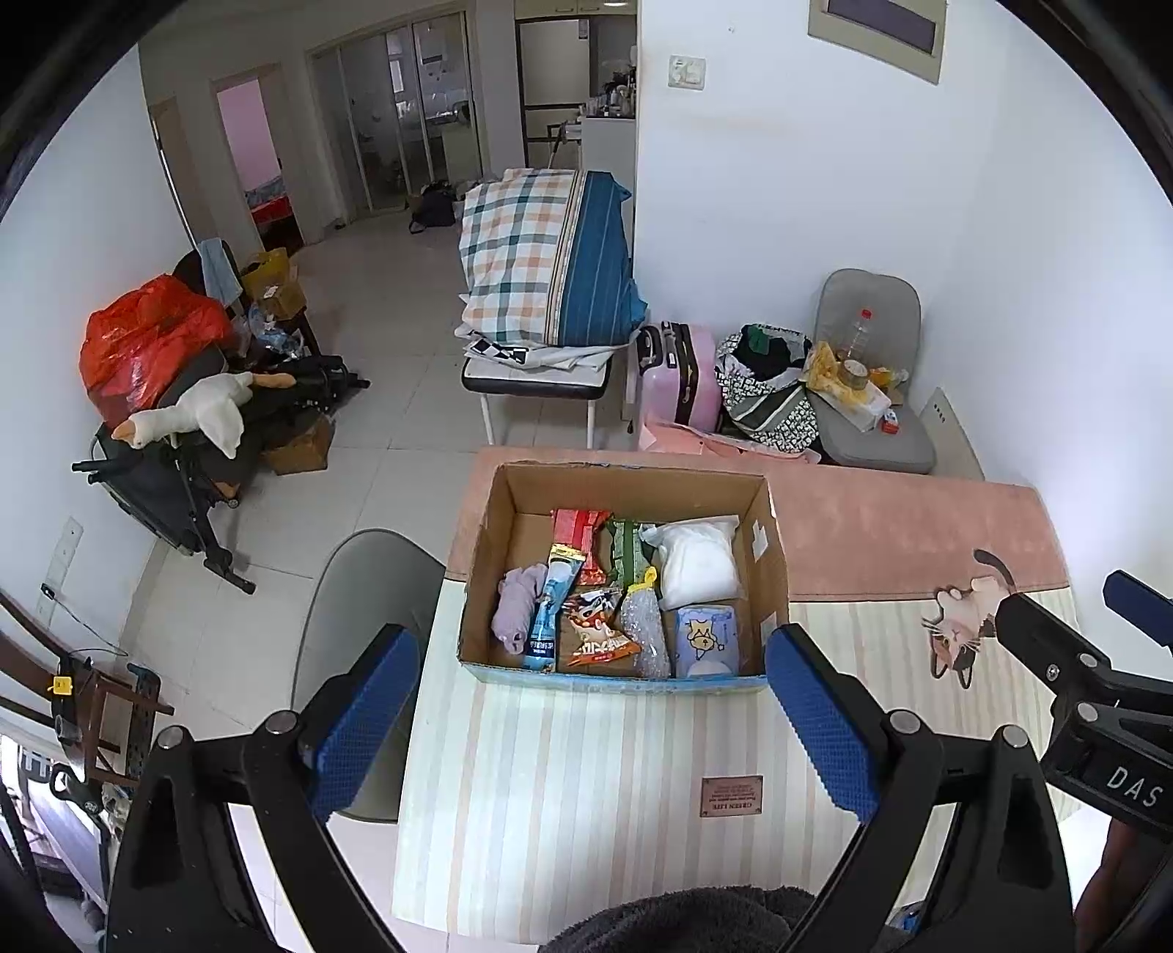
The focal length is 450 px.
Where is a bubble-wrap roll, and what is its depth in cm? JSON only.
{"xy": [645, 630], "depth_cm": 48.8}
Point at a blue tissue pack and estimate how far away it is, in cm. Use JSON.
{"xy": [707, 636], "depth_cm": 49.3}
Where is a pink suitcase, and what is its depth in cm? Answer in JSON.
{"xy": [677, 374], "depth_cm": 115.5}
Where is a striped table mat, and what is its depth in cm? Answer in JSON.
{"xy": [586, 769], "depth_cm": 44.2}
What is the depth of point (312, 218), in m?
3.07
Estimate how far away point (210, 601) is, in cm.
127.9
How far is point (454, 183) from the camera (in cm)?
321.4
